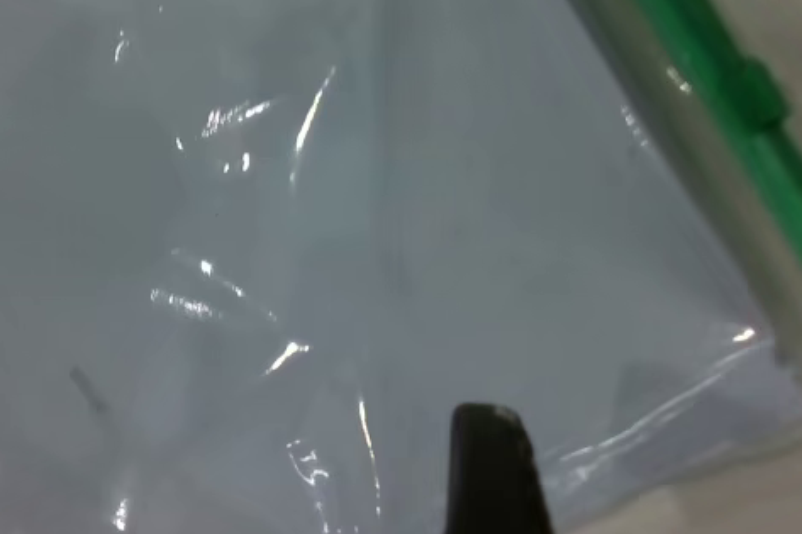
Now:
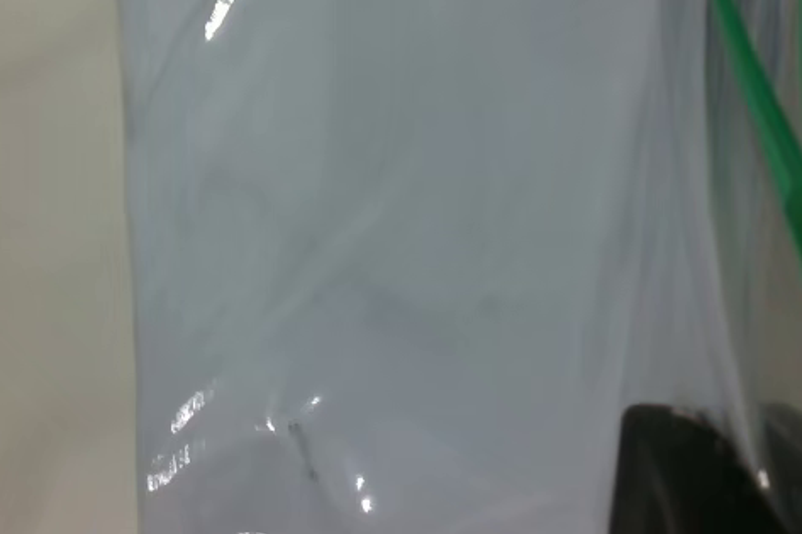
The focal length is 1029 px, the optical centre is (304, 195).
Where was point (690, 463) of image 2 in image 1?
on the gripper
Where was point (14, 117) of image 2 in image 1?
out of view
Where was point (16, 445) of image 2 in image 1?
out of view
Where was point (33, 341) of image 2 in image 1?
out of view
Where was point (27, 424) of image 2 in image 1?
out of view
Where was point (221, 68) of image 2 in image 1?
out of view
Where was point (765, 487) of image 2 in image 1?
on the gripper
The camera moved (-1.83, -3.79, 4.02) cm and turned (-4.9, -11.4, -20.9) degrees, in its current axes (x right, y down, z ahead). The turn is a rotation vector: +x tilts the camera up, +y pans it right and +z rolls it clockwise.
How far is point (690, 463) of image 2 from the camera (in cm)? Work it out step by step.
Same point in image 1: it moves with the camera, so can't triangulate
Depth by eye ≈ 10.7 cm
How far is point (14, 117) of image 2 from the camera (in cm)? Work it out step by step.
Same point in image 1: out of view, so can't triangulate
Depth by eye ≈ 34.6 cm
